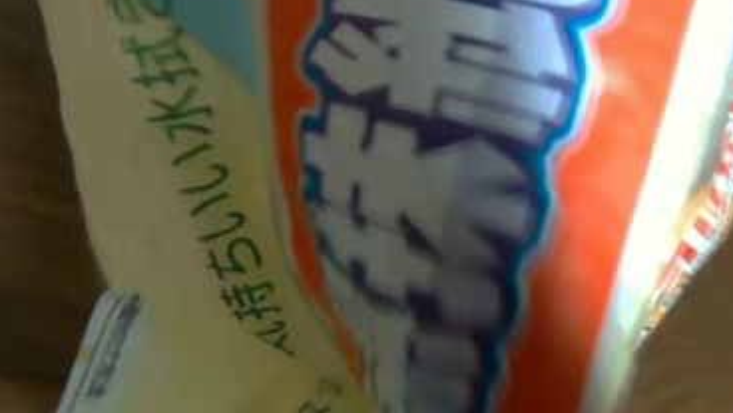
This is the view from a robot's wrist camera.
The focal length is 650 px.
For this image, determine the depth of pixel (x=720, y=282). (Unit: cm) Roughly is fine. 47 cm.
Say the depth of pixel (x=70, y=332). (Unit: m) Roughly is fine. 0.19 m.
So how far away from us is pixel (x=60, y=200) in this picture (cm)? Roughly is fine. 20 cm.
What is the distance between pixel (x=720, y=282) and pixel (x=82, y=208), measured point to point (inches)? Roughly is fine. 18 in.
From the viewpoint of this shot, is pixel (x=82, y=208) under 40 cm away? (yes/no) Yes.
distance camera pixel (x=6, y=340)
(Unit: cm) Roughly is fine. 18 cm.
